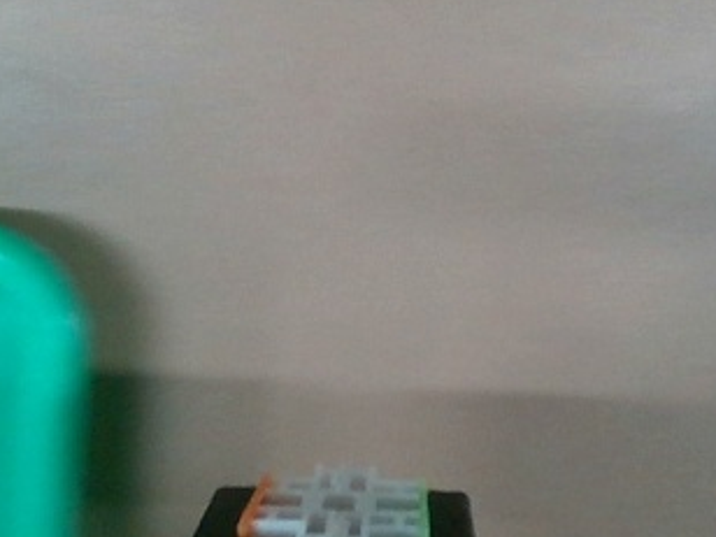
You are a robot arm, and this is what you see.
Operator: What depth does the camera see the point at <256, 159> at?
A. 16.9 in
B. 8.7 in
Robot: B
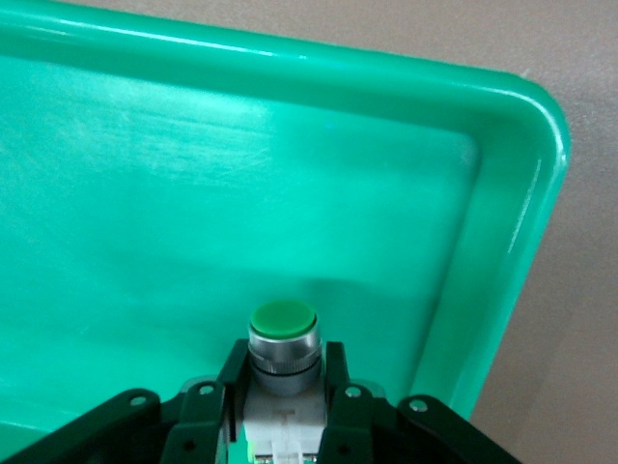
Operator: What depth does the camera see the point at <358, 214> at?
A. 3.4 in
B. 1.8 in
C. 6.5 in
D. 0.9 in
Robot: C
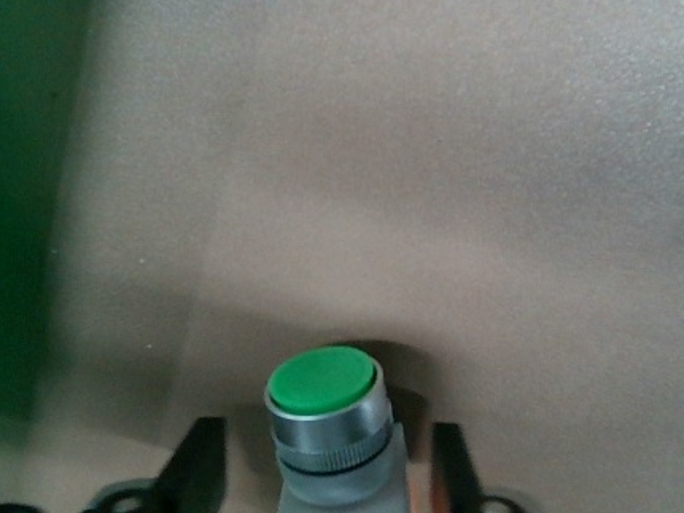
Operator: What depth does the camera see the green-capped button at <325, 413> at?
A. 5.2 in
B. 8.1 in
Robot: A
